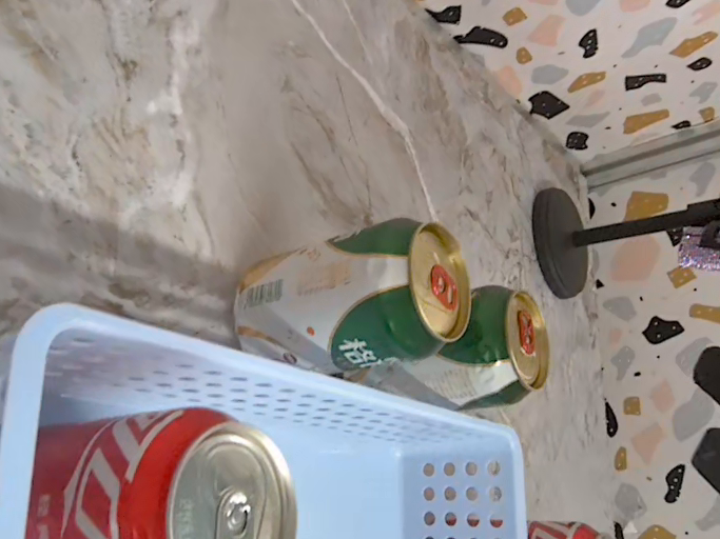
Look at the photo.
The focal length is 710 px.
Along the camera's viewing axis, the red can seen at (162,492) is 200 mm out.
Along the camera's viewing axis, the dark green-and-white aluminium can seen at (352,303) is 327 mm out.
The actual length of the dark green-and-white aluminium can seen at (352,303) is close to 119 mm.
